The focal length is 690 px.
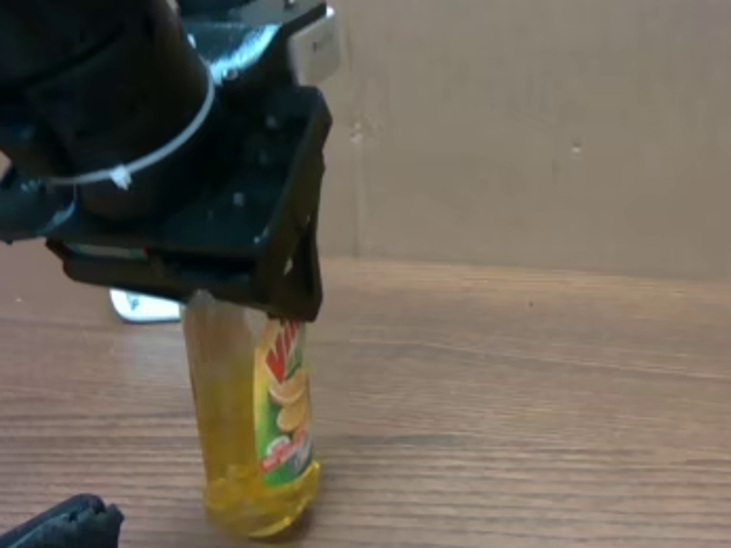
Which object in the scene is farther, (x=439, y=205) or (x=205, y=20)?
(x=439, y=205)

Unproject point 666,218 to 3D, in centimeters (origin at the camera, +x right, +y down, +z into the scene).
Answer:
(26.4, -4.9, 56.7)

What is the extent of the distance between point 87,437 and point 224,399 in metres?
0.17

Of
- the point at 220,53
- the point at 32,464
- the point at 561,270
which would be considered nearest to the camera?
the point at 220,53

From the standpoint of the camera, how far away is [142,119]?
195 mm

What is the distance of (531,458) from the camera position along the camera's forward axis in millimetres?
382

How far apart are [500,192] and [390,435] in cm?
27.4

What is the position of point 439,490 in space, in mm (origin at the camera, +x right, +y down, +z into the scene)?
(40, 116, 364)

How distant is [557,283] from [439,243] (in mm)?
116

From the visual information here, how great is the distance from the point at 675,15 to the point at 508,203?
0.668 feet

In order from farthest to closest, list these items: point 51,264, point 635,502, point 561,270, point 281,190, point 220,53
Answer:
point 51,264 → point 561,270 → point 635,502 → point 220,53 → point 281,190

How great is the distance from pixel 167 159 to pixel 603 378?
0.34 meters

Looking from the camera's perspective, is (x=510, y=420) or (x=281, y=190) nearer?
(x=281, y=190)

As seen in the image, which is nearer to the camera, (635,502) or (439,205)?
(635,502)

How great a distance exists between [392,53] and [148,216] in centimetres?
40.2

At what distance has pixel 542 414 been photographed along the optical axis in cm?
41.9

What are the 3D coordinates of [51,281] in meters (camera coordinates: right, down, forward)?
(-0.262, 0.007, 0.630)

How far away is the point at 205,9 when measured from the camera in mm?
268

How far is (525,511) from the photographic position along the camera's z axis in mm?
344

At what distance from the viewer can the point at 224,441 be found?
0.30 metres

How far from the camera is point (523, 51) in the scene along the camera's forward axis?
54.5 centimetres

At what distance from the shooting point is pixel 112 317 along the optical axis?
1.861 feet

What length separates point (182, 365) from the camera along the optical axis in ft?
1.63
